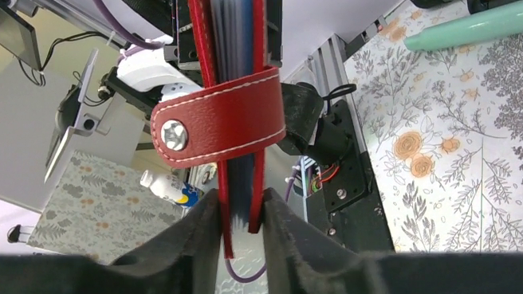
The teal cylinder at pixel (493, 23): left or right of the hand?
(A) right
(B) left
A
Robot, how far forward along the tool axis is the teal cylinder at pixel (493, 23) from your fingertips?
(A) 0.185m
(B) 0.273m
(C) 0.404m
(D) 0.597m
B
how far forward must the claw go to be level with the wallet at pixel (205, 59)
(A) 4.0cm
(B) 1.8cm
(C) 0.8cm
B
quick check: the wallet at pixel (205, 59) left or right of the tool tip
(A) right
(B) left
B
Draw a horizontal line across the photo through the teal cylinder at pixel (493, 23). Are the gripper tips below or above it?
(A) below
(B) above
A
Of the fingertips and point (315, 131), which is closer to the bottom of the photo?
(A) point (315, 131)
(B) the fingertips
B
